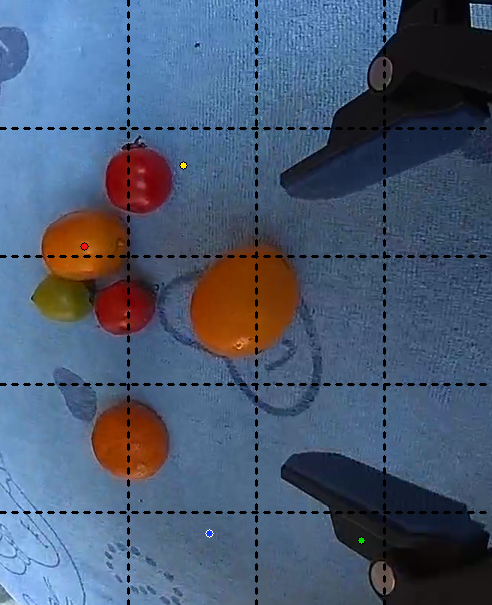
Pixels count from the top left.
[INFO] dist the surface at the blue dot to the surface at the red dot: 16.0 cm
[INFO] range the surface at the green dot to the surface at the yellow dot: 16.0 cm
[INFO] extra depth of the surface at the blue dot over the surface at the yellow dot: 3.3 cm
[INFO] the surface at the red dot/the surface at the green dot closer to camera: the surface at the green dot
